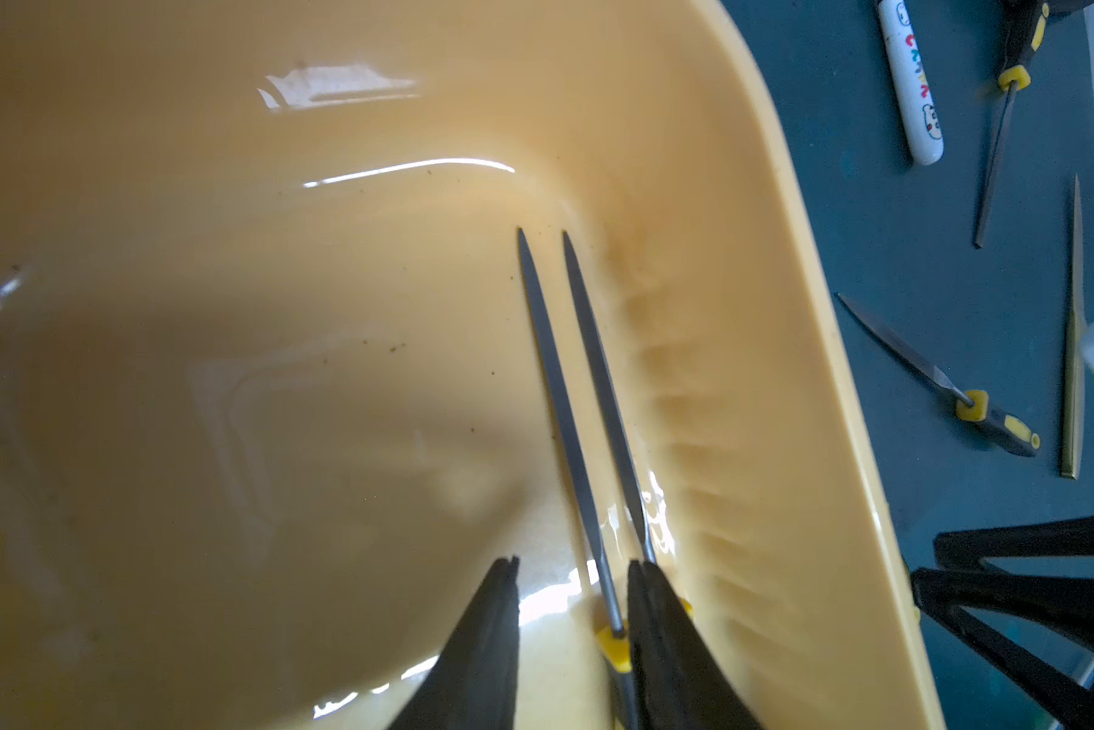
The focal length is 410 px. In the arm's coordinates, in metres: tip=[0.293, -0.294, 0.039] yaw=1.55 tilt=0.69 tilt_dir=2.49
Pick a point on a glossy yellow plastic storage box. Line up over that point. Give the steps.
Glossy yellow plastic storage box: at (282, 452)
Going straight down, the gripper lands at: (539, 547)
Gap right in the picture: about -0.064 m
Gap up in the picture: about 0.030 m
Picture right, in the arm's axes = (cos(yaw), sin(yaw)) = (cos(1.55), sin(1.55)) = (0.021, 1.000)
Picture up, in the arm's axes = (-sin(yaw), cos(yaw)) = (-1.000, 0.021)
Move = gap right * picture right + gap up * picture up = -0.064 * (0.021, 1.000) + 0.030 * (-1.000, 0.021) = (-0.031, -0.063) m
Goal = tip + move = (0.293, -0.294) + (-0.031, -0.063) = (0.262, -0.357) m
Distance to move = sqrt((-0.031)^2 + (-0.063)^2) = 0.070 m
Lined up before the move (within 0.02 m)? 0.070 >= 0.02, so no
